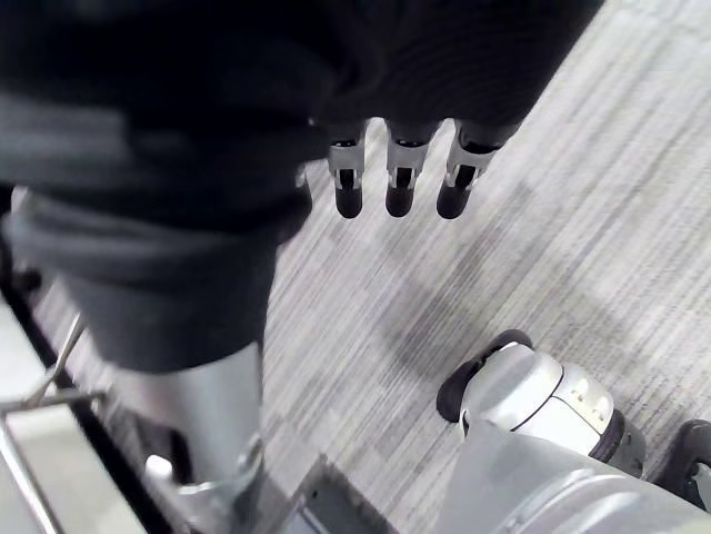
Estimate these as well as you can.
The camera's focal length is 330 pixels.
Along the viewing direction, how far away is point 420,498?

58.6cm

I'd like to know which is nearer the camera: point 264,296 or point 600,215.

Point 264,296

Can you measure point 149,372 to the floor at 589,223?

65.2cm

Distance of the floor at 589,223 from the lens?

54.2cm

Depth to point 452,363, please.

58.7cm

